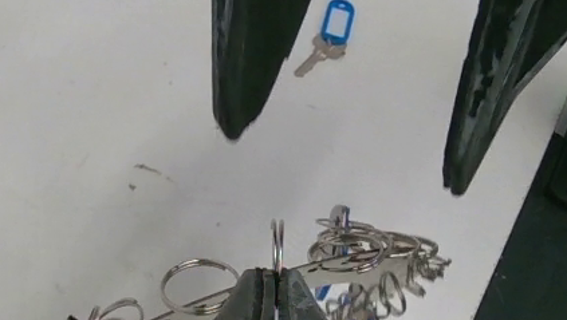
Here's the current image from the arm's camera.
Q1. How far does the camera sit from the spot at (460, 225) in m? Use a full sentence.
A1. The distance from the camera to the spot at (460, 225) comes out to 0.400 meters.

Q2. Is the spot at (500, 311) more distant from the camera than 0.6 meters?
A2. No

Q3. From the viewpoint of this shot, is the spot at (106, 51) under 0.3 meters away?
A3. No

Q4. Using depth, how far is the spot at (184, 247) from the spot at (106, 51) in m? Use a full sentence.
A4. In the real scene, the spot at (184, 247) and the spot at (106, 51) are separated by 0.156 meters, point to point.

Q5. the spot at (164, 115) further from lens than the spot at (558, 121)
A5. No

Q6. Tell me whether the spot at (417, 87) is closer to the camera than the spot at (184, 247).
A6. No

